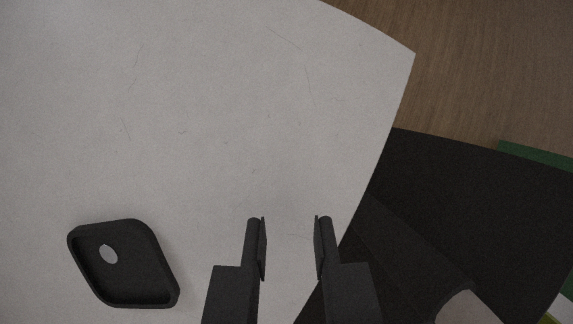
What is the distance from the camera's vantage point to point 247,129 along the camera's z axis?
17.0 centimetres

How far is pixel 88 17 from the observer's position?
0.129m

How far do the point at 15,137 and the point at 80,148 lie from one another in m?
0.113

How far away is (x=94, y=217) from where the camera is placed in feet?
0.552

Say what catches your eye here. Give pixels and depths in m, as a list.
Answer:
- tray (130, 267): 0.180 m
- coin (109, 254): 0.172 m

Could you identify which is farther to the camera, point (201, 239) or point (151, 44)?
point (201, 239)

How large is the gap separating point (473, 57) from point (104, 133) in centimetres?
142.9

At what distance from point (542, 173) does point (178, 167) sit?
0.495 m

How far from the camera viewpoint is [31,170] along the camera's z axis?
148 mm

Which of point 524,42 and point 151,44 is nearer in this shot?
point 151,44

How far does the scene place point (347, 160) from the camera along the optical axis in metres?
0.184

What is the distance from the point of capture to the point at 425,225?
1.553ft

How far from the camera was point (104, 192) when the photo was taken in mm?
165

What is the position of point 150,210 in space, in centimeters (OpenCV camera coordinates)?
(-11.2, 4.0, 17.4)

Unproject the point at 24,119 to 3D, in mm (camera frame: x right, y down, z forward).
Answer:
(-262, -42, 136)

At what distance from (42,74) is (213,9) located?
17.8cm

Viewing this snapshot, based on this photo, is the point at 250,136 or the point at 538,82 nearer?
the point at 250,136

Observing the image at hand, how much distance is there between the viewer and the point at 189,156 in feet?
0.553
